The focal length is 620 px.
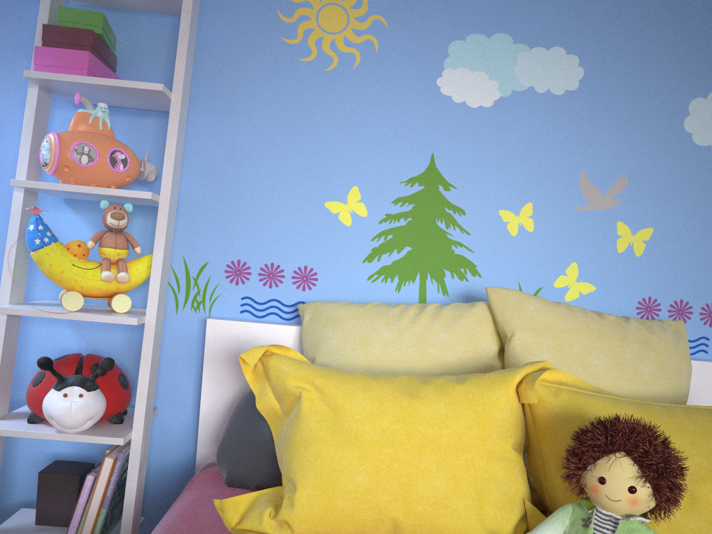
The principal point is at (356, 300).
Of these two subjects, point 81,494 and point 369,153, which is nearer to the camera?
point 81,494

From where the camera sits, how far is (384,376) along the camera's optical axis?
4.13 ft

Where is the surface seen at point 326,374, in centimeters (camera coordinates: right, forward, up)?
(-6, 125, -15)

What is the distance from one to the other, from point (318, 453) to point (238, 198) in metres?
0.89

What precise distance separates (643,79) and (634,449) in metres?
1.25

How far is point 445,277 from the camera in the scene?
5.92ft

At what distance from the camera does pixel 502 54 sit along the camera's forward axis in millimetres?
1772

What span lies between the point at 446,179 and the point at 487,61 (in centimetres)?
35

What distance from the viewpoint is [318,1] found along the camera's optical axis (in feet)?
5.72

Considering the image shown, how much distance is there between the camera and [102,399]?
4.84 feet

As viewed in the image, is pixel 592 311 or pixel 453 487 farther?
pixel 592 311

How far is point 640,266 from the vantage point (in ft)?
5.98

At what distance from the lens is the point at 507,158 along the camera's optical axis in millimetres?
1790

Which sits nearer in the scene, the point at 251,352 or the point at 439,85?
the point at 251,352

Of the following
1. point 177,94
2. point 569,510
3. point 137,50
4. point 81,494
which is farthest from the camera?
point 137,50

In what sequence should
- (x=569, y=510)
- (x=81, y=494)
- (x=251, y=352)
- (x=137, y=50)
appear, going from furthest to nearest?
(x=137, y=50)
(x=81, y=494)
(x=251, y=352)
(x=569, y=510)

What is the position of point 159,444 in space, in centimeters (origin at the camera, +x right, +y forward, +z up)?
(-58, 180, -42)

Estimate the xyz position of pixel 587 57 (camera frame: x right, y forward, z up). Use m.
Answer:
(0.67, 1.78, 0.70)

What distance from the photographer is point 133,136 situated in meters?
1.75

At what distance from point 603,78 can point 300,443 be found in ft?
4.51

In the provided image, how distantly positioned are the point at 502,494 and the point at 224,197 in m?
1.11

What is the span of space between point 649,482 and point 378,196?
1.07 m

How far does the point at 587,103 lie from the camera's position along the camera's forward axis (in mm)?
1788
